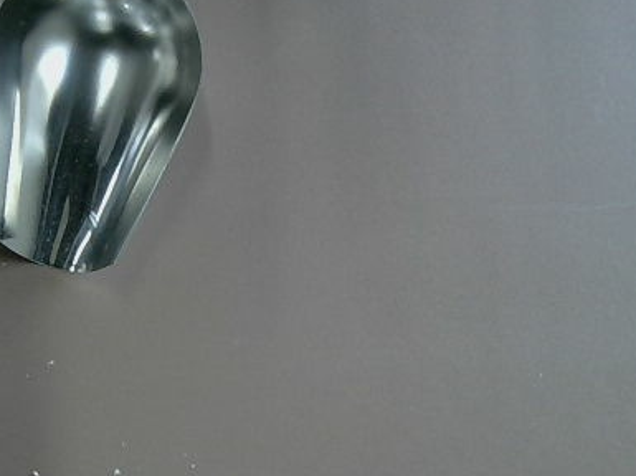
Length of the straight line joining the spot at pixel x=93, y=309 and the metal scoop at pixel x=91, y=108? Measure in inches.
Around 3.9 inches
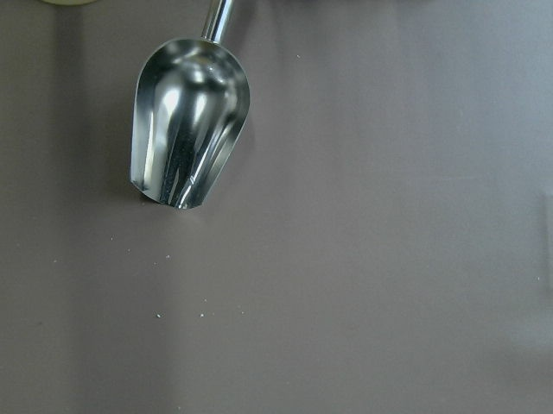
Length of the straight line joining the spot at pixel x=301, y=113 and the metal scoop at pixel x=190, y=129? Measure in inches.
Around 4.2 inches
